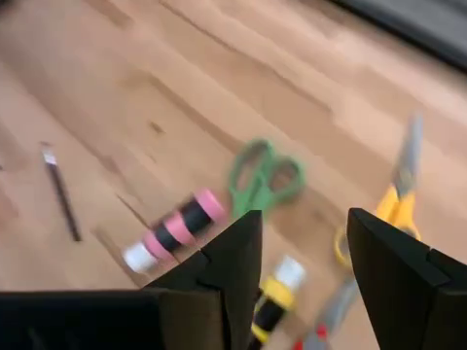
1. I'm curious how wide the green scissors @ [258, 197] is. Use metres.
0.078 m
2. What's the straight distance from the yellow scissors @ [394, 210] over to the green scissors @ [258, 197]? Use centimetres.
13.4 cm
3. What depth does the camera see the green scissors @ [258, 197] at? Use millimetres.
322 mm
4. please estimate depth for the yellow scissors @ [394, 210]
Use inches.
12.0 in
